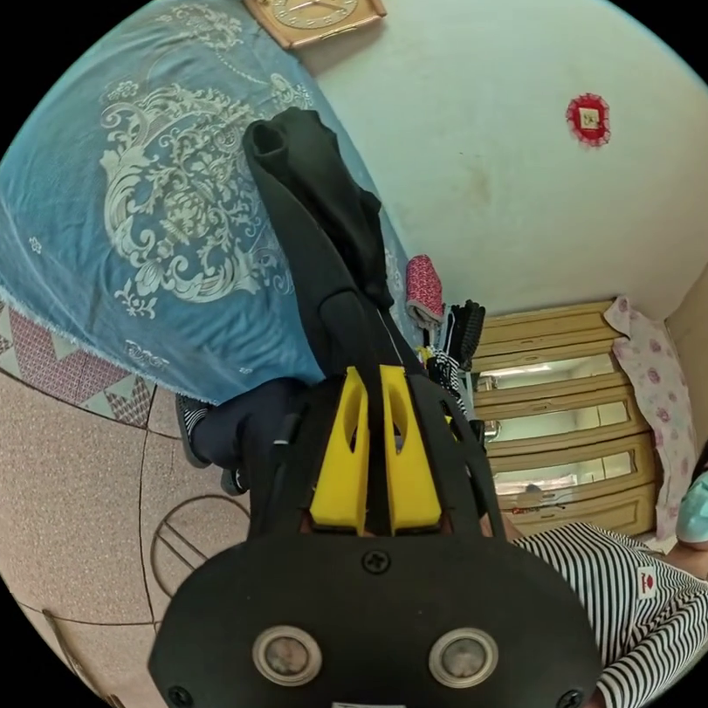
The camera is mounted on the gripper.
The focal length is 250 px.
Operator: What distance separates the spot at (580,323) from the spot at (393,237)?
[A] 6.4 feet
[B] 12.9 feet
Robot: A
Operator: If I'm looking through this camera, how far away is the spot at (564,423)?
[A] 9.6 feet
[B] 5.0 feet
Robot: B
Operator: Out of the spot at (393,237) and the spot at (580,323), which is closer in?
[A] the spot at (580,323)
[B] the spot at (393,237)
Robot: B
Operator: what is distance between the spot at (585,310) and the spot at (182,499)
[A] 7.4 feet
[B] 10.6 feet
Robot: B
